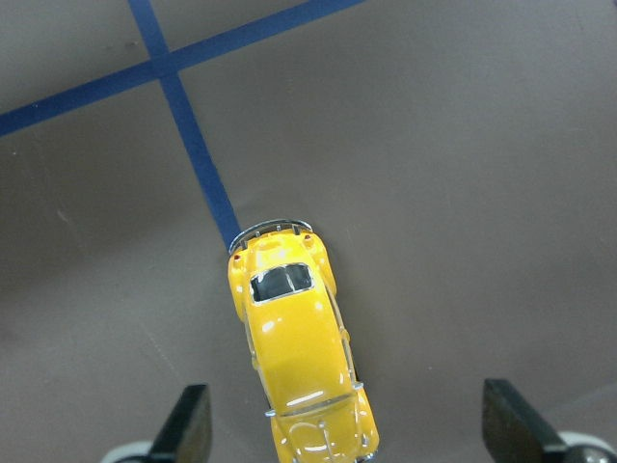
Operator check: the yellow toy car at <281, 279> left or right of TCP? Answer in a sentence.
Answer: The lateral correction needed for the yellow toy car at <281, 279> is to the left.
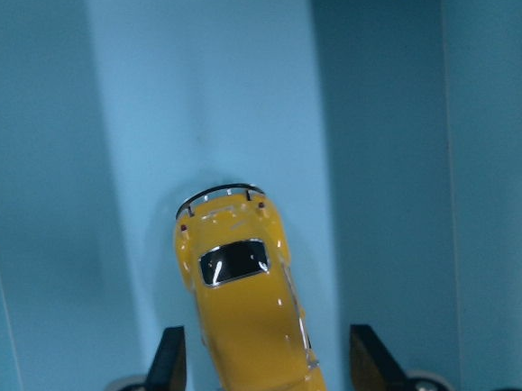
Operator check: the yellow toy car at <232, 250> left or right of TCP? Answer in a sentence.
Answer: The lateral correction needed for the yellow toy car at <232, 250> is to the left.
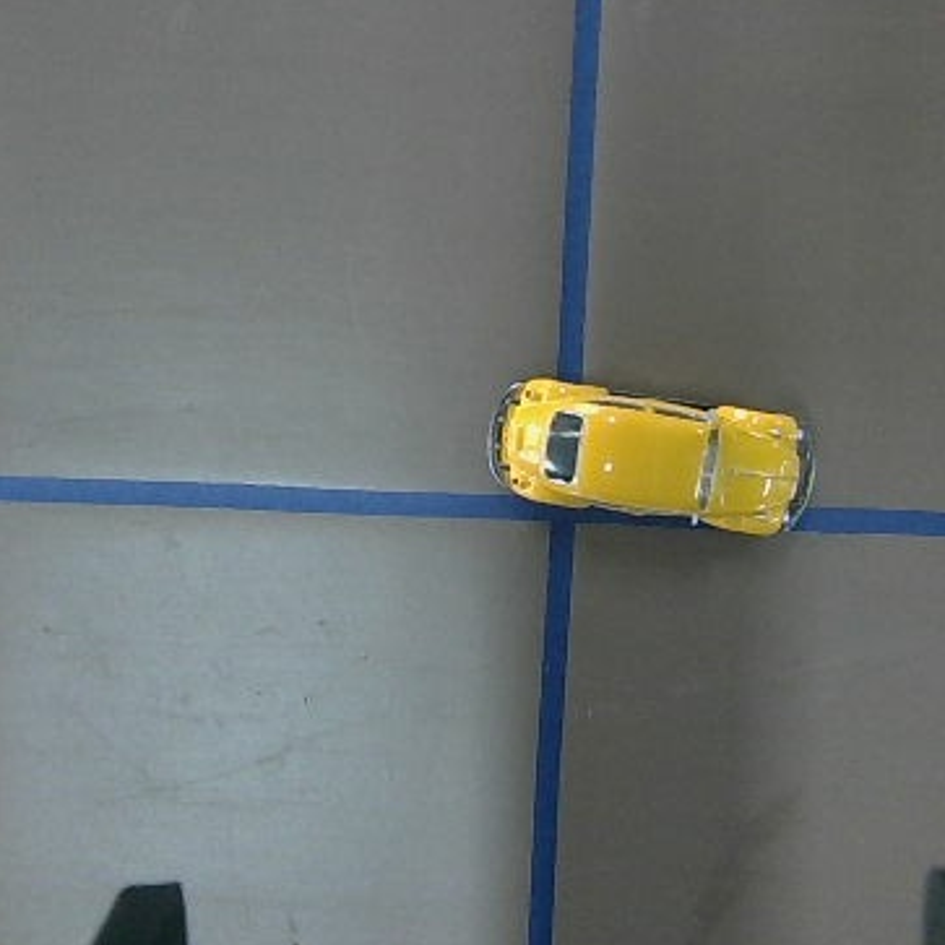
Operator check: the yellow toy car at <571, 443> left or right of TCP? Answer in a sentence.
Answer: The lateral correction needed for the yellow toy car at <571, 443> is to the right.
